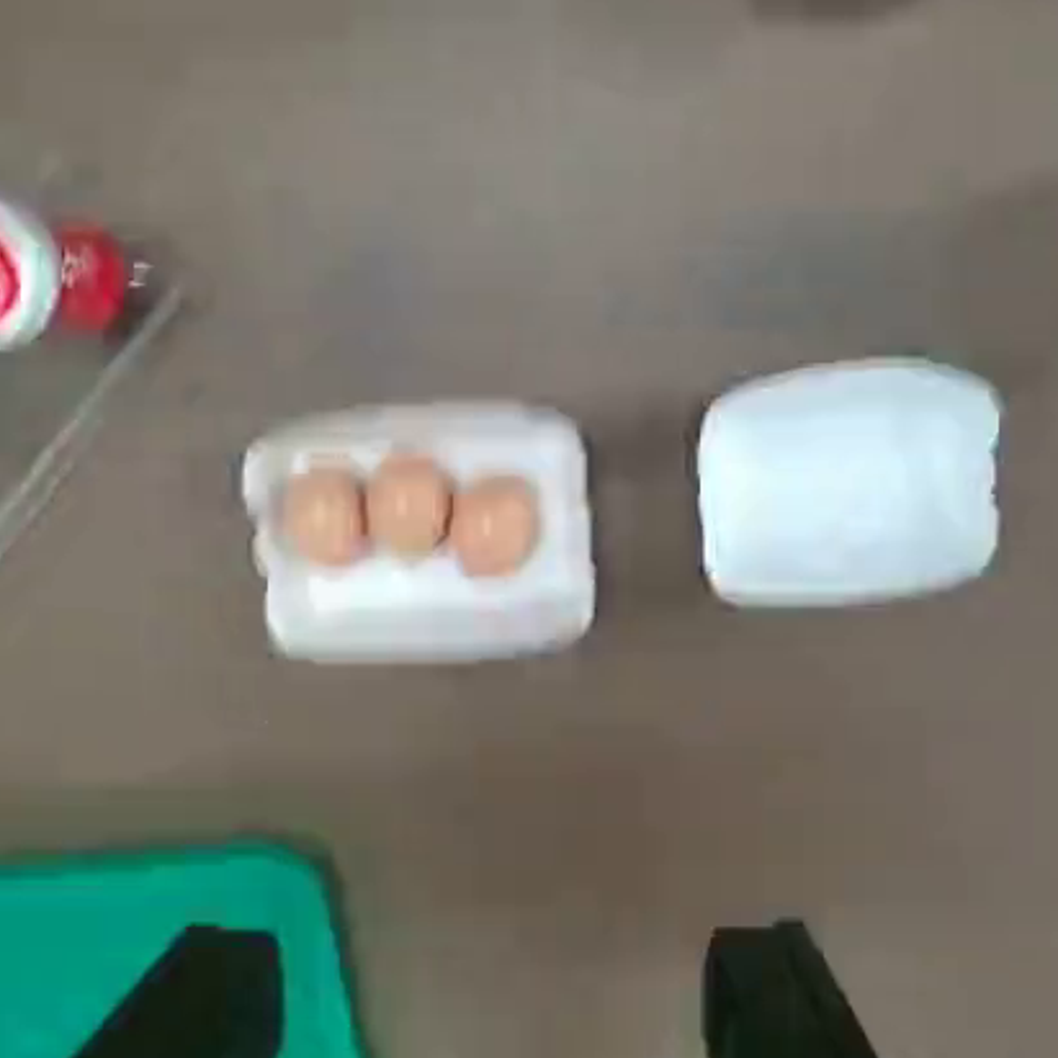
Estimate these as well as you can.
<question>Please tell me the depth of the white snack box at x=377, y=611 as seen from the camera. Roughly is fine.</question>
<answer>21 in.</answer>
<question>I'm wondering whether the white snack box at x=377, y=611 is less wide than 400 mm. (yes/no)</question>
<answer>Yes.</answer>
